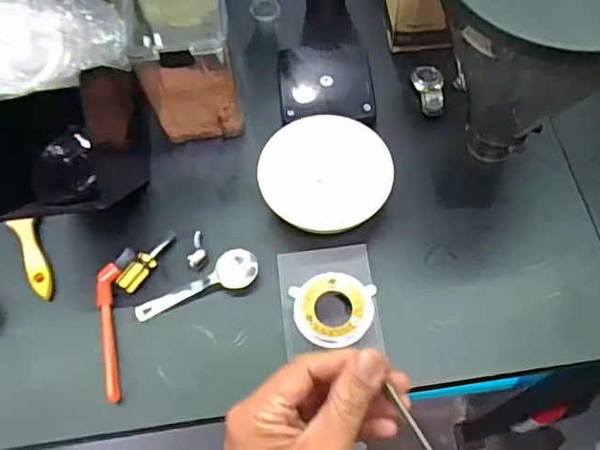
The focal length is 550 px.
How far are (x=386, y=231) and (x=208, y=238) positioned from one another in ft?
0.691

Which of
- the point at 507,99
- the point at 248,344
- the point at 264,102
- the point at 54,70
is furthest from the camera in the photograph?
the point at 264,102

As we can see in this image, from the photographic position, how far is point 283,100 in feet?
2.241

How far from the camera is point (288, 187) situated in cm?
58.7

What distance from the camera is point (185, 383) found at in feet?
1.809

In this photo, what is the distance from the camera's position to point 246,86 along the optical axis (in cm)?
72.1

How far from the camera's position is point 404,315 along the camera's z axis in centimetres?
60.7

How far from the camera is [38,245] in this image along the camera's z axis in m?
0.622

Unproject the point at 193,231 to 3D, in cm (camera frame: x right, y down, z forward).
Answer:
(-12.2, 0.7, 62.6)

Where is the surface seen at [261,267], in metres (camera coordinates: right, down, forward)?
(-0.042, 0.046, 0.604)

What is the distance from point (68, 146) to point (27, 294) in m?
0.176

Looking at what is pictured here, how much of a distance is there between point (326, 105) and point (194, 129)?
0.168 m

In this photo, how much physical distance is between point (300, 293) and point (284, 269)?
2.60 inches

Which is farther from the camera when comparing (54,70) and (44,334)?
(44,334)

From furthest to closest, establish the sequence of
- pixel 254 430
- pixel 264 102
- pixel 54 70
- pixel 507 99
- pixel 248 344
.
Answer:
pixel 264 102, pixel 507 99, pixel 248 344, pixel 54 70, pixel 254 430

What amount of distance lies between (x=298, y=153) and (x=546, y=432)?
1.047m

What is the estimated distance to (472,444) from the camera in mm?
1351

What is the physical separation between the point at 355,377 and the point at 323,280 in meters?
0.237

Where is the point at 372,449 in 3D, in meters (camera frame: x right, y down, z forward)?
(0.181, 0.560, 1.358)

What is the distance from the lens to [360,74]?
69.7cm

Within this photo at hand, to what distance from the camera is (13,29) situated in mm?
434

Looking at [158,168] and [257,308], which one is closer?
[257,308]

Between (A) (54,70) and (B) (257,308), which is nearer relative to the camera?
(A) (54,70)
